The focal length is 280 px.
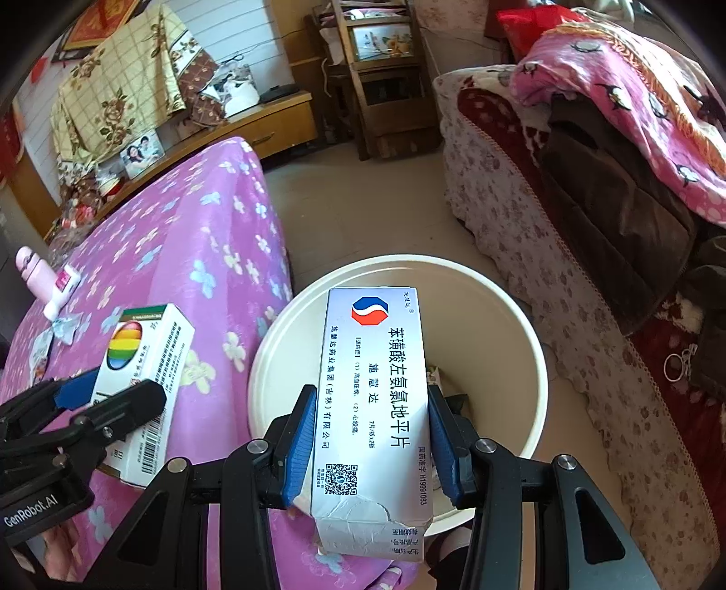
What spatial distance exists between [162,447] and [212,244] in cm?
23.5

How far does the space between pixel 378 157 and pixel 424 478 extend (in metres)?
1.332

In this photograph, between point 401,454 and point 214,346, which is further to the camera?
point 214,346

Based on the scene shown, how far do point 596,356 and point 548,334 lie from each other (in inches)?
6.60

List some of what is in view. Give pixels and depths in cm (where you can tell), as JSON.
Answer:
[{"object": "pink bottle", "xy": [36, 277]}, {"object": "bucket", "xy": [494, 327], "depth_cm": 26.1}]

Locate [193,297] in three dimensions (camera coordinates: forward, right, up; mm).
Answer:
(207, -147, 21)

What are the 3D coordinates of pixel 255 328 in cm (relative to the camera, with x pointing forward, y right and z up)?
(32.3, -13.4, -0.7)

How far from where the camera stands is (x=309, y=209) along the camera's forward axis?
1043mm

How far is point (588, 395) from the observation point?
17.59 inches

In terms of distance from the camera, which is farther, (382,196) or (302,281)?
(382,196)

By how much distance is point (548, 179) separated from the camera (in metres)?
0.292

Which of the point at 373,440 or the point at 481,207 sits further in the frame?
the point at 481,207

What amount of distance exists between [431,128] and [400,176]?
336mm

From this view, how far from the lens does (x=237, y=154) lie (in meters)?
0.470

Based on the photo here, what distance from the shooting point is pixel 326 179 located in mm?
1161

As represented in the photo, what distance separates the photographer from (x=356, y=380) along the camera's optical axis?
113 mm

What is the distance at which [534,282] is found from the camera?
19.91 inches

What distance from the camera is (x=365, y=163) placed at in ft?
3.909
